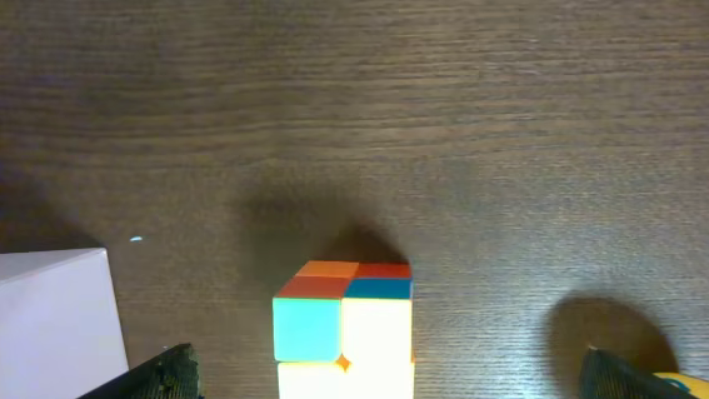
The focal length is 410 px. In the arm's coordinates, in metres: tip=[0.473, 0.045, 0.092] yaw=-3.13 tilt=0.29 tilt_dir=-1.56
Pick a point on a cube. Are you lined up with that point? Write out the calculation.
Cube: at (348, 339)
Going straight down, the gripper lands at: (395, 296)
Error right in the picture ≈ -0.017 m
Error up in the picture ≈ -0.015 m
Picture right, in the arm's axes = (cos(yaw), sin(yaw)) = (cos(-3.13), sin(-3.13)) = (-1.000, -0.012)
Picture up, in the arm's axes = (-sin(yaw), cos(yaw)) = (0.012, -1.000)
Move = error right × picture right + error up × picture up = -0.017 × (-1.000, -0.012) + (-0.015) × (0.012, -1.000) = (0.017, 0.015) m
Goal = tip + move = (0.473, 0.045) + (0.017, 0.015) = (0.490, 0.060) m
Length of the move = √(0.017² + 0.015²) = 0.023 m
Lined up (within 0.02 m)? 0.023 ≥ 0.02, so no
